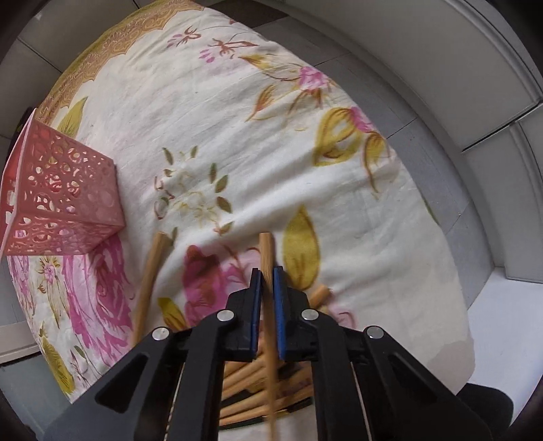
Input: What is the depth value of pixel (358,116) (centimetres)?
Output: 13.0 centimetres
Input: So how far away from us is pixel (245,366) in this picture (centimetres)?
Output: 12.0 centimetres
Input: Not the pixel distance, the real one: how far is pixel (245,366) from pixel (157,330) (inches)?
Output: 3.3 inches
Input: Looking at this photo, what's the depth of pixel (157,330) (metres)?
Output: 0.064 metres
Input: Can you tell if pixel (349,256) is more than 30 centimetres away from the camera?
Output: no
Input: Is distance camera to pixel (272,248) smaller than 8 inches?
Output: yes
